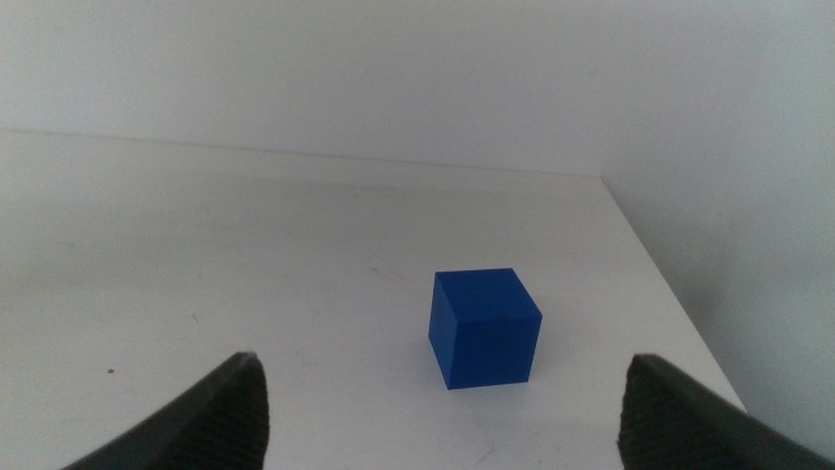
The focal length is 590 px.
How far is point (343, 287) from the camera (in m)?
0.429
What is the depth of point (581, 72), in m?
0.602
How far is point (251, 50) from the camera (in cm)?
59.7
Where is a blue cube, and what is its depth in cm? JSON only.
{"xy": [485, 320], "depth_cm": 32.7}
